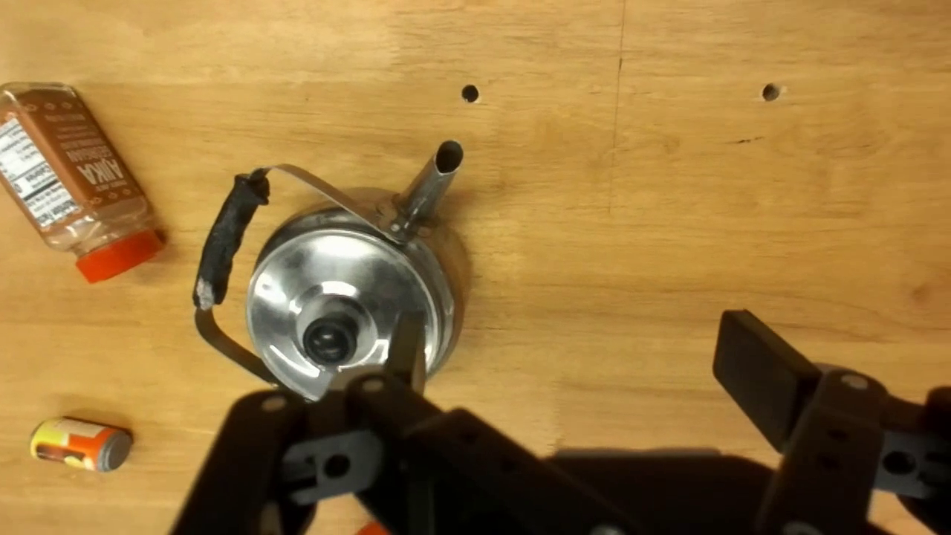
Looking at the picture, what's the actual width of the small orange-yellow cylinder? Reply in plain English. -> I'd say 1.2in.
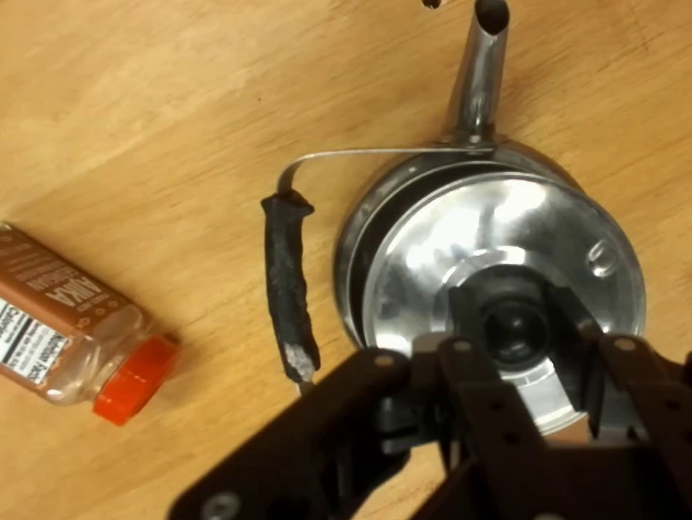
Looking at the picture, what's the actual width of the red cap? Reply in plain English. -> I'd say 0.7in.
